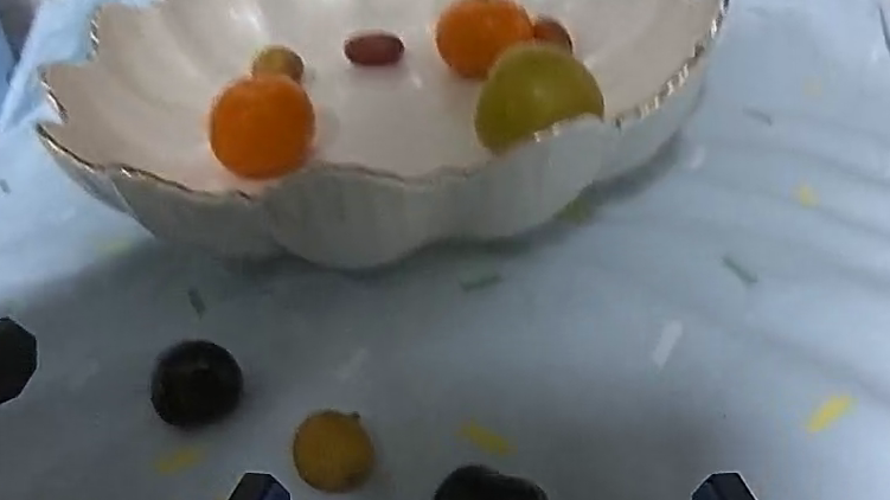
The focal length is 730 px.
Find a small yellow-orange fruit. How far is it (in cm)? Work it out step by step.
Position in the image: (334, 450)
Edges: (292, 452), (376, 452)
Size in the image = 376 - 292 = 84 px
Actual size ~ 2.3 cm
Distance from the camera = focal length * actual size / size in the image = 730 * 2.3 / 84 = 20.0 cm
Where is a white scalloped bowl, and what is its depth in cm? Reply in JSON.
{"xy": [385, 229], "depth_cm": 20.7}
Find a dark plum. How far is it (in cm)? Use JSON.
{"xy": [196, 382], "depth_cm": 20.0}
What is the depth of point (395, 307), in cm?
24.0
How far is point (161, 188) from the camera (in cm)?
18.6
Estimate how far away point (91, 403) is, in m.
0.214
